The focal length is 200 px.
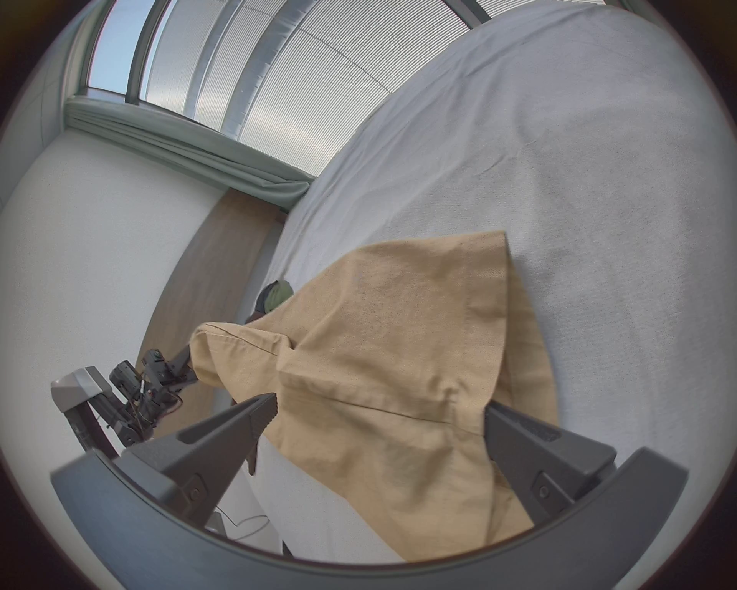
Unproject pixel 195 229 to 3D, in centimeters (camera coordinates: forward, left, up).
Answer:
(90.7, 101.7, 38.1)

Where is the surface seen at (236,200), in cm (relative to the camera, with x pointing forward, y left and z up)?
(109.9, 87.4, 62.4)

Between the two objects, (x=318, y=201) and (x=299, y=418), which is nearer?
(x=299, y=418)

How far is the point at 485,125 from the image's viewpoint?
158mm

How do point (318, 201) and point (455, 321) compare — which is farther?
point (318, 201)

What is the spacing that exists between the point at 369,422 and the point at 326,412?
0.114ft

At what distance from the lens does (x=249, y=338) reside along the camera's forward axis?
0.708 ft

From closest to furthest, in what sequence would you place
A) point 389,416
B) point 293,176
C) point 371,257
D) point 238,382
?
1. point 389,416
2. point 371,257
3. point 238,382
4. point 293,176

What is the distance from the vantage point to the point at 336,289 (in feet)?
0.489

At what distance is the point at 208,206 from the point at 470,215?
149.4 cm

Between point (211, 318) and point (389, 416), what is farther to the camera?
point (211, 318)

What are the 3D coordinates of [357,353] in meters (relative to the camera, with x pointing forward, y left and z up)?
(0.108, 0.006, -0.032)

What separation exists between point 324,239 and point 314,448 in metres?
0.386

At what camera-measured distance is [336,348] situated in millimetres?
114

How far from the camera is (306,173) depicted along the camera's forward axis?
1128 millimetres

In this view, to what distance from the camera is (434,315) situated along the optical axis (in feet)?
0.335

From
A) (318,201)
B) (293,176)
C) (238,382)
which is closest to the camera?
(238,382)

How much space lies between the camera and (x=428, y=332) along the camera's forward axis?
3.95 inches

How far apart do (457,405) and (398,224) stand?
193 mm

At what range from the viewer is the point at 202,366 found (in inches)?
8.88

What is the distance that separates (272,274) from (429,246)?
87.5 centimetres

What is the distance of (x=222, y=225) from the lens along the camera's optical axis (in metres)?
0.994

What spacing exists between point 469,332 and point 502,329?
1.6 cm
